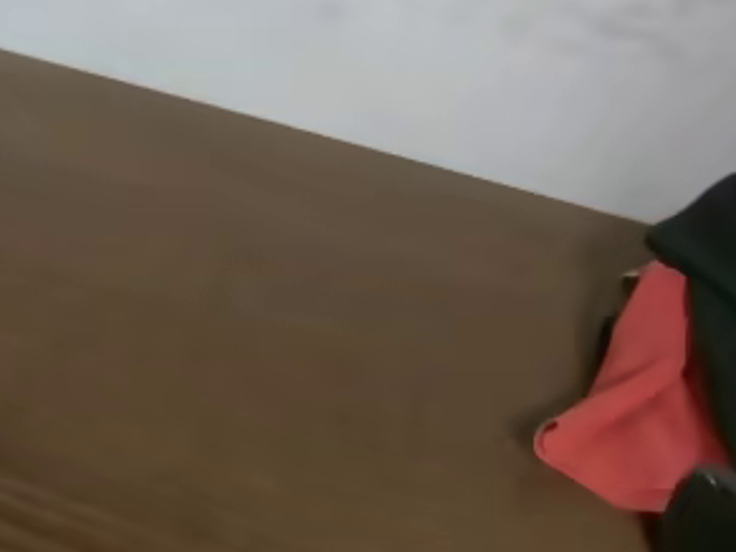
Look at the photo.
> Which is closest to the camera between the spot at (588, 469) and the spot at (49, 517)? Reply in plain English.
Looks like the spot at (49, 517).
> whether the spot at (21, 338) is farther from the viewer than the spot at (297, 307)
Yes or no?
no
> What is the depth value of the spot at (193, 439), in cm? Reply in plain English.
Looks like 33.9 cm.
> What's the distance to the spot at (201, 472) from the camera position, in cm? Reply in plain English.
I'd estimate 32.4 cm.
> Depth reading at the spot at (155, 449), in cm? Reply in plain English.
Estimated at 32.8 cm.
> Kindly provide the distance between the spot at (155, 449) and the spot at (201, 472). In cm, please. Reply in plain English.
The distance is about 2.1 cm.
